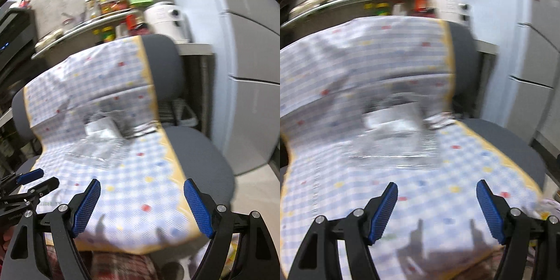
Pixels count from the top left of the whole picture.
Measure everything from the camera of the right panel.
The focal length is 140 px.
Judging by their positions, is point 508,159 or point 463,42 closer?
point 508,159

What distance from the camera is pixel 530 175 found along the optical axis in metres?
0.249

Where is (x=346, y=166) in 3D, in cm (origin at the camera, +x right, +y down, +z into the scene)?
(-16.8, 5.5, 29.2)

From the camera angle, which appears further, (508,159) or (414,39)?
(414,39)

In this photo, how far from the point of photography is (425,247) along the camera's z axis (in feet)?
0.526

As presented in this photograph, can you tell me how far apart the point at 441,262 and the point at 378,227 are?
0.149 meters

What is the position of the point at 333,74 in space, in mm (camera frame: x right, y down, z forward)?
(-226, -172, 292)

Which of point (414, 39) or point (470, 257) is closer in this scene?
point (470, 257)

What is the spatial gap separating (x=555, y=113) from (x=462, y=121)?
2.932 ft

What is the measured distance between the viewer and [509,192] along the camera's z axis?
0.227 meters

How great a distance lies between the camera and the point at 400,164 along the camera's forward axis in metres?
0.299

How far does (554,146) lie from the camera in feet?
2.415

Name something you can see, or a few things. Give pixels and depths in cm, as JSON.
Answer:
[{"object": "grey office chair", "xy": [513, 141], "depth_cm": 35.5}, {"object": "white crumpled wrapper", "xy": [390, 120], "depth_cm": 37.1}, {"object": "grey cabinet", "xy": [541, 69], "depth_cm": 45.8}, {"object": "blue checked cloth", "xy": [428, 185], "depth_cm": 25.2}]

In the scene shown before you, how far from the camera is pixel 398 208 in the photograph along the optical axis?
20.8 centimetres

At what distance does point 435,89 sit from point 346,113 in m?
0.269

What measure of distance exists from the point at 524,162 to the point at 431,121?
299mm

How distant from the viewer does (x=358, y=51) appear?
291 mm

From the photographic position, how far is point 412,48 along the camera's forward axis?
0.343 metres
